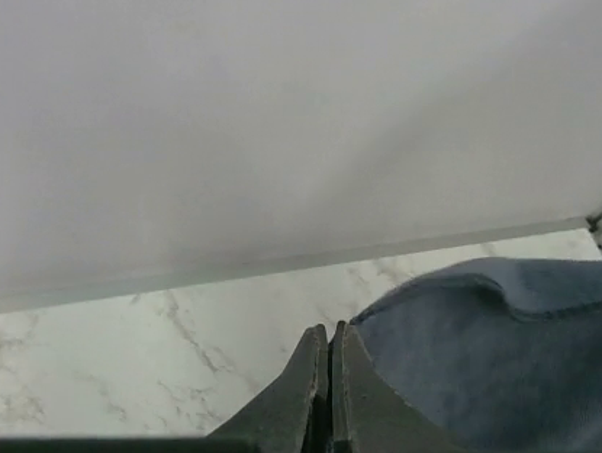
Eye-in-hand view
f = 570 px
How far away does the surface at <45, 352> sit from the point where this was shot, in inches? It's 21.3 inches away.
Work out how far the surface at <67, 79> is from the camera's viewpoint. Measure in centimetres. It's roughly 38.1 centimetres from the lens.
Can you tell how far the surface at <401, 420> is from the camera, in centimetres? 8.3 centimetres.
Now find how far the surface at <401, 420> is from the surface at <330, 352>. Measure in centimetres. ~3.9 centimetres
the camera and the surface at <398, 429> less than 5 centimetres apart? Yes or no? No.
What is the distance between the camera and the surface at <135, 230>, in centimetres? Close to 54.2 centimetres.
